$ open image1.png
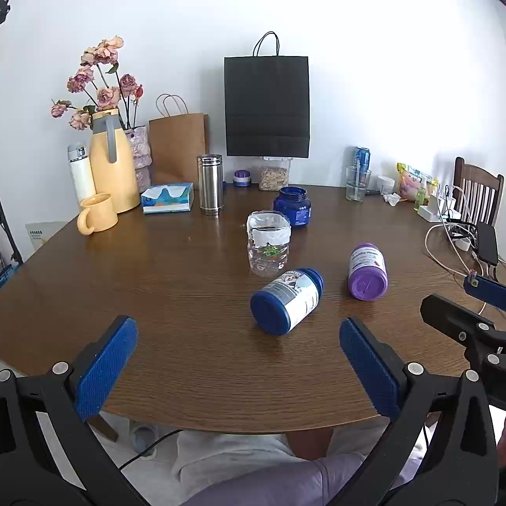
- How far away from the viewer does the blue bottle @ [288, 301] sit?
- 26.1 cm.
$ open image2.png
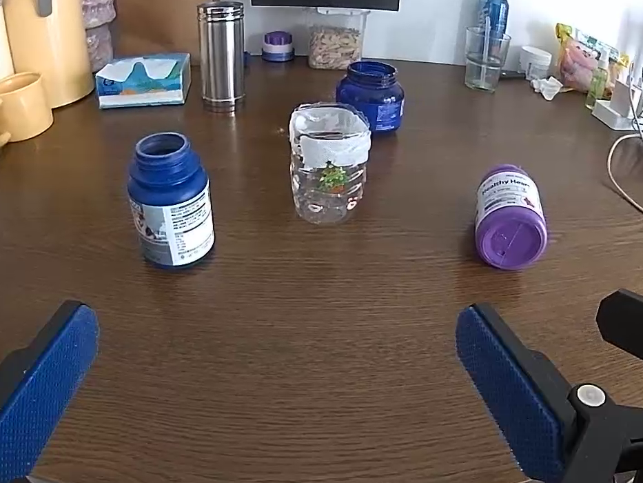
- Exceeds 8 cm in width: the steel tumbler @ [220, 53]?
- No.
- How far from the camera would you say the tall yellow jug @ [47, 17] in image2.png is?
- 53.6 cm.
